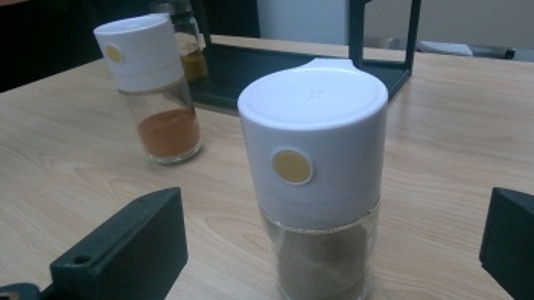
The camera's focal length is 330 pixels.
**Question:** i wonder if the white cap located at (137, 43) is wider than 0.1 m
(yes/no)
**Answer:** No.

